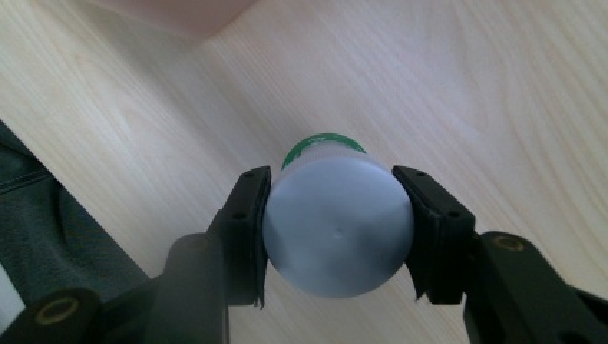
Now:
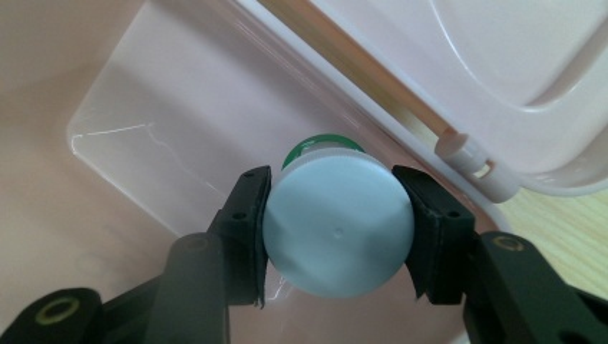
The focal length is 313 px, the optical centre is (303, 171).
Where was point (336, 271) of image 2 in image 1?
moved
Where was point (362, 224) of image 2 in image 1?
moved
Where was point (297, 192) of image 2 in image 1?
moved
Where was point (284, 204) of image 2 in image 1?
moved
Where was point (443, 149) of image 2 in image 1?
moved
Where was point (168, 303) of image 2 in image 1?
on the gripper
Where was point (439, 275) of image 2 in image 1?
on the gripper
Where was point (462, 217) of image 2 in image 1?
on the gripper
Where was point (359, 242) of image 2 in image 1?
moved
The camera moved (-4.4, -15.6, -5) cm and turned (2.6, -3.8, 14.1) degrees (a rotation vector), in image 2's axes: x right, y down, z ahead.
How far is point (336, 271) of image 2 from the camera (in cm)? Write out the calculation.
Match in image 1: it moved, so can't triangulate
Depth ≈ 8.3 cm
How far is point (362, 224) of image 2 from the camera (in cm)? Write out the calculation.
Match in image 1: it moved, so can't triangulate
Depth ≈ 8.2 cm
